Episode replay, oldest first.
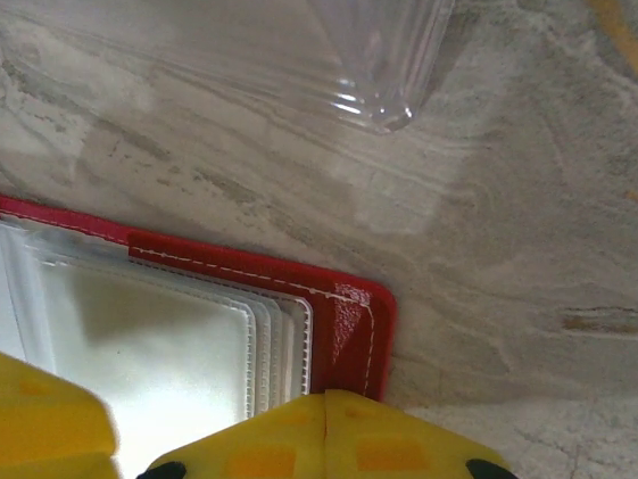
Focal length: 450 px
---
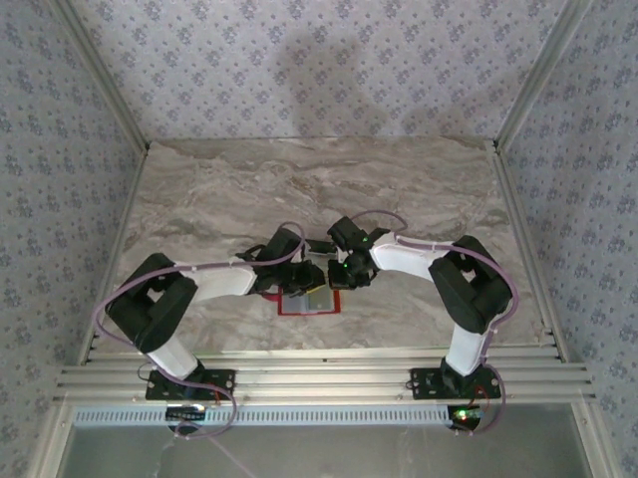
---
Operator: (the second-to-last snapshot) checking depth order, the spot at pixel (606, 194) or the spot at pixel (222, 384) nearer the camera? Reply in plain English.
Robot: It looks like the spot at pixel (606, 194) is nearer.
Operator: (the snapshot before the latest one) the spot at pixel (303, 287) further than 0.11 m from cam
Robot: nope
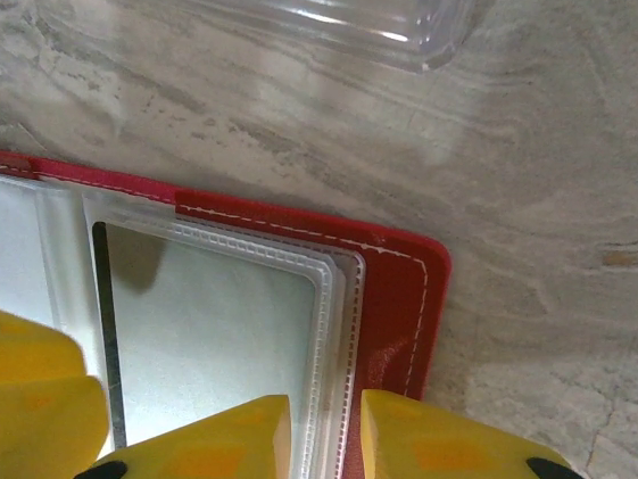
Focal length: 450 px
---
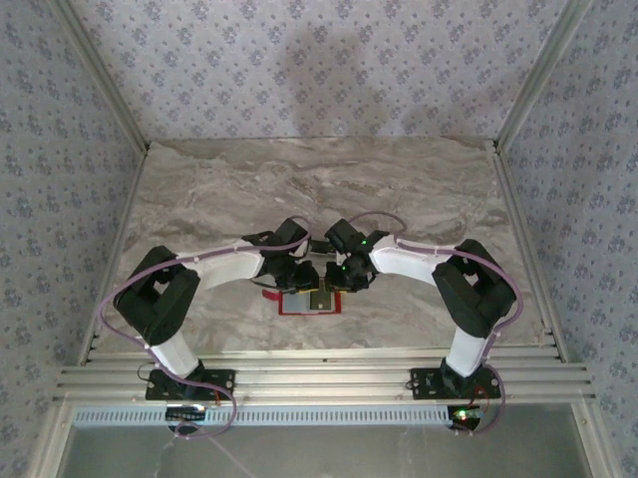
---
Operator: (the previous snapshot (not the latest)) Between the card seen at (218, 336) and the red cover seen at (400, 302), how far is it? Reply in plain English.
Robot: Just about 0.044 m.
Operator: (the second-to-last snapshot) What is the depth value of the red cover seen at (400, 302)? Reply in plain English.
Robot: Depth: 0.085 m.
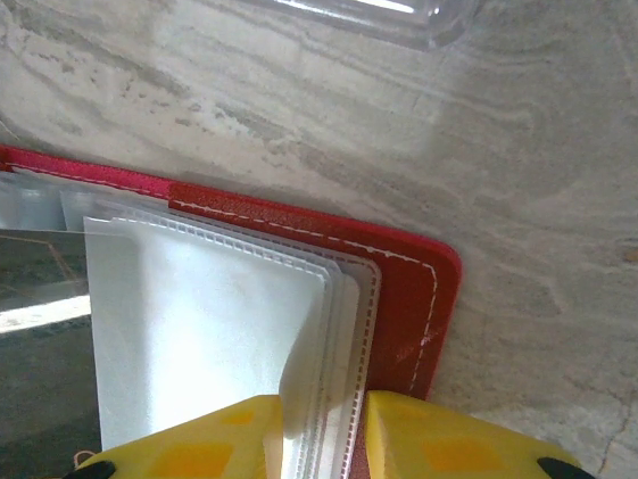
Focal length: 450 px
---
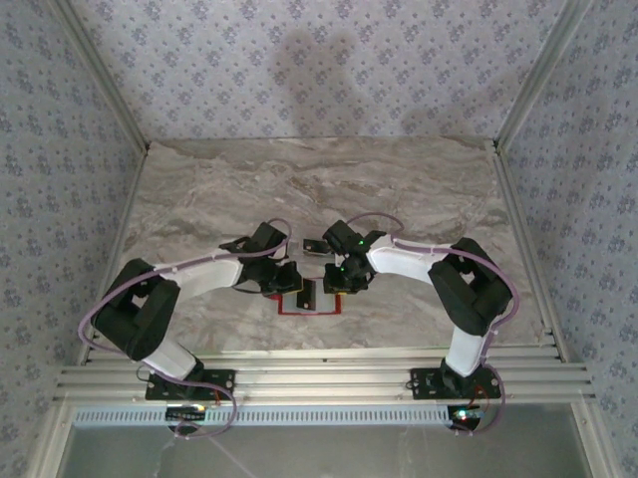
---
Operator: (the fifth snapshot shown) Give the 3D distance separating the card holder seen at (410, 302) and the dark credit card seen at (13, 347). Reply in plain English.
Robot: About 0.106 m.
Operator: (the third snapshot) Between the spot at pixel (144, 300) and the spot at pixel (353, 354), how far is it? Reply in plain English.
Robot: Looks like 0.052 m.
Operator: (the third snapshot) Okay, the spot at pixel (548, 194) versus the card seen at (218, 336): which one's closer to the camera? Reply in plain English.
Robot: The spot at pixel (548, 194).
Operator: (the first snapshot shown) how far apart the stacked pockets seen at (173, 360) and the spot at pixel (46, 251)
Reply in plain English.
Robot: ~0.040 m
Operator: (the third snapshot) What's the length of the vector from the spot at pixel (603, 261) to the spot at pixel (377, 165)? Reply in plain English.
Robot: Roughly 0.041 m.
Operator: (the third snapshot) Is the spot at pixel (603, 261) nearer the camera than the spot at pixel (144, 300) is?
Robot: yep
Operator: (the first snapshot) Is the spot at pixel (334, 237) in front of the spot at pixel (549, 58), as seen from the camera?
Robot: nope
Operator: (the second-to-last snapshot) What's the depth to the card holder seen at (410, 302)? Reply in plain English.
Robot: Maybe 0.080 m.
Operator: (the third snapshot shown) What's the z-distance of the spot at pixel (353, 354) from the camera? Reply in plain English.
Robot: Estimated at 0.092 m.
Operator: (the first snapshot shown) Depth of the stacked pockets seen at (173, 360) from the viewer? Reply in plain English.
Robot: Looks like 0.099 m.
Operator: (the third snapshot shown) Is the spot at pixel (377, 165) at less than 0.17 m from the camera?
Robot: yep
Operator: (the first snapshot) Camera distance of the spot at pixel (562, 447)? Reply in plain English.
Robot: Depth: 0.080 m.
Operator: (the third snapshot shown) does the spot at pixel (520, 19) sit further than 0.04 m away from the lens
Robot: yep
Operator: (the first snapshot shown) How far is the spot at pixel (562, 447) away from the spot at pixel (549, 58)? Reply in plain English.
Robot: Around 0.068 m, point to point.
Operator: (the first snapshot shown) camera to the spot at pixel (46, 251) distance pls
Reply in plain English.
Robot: It's roughly 0.103 m from the lens.
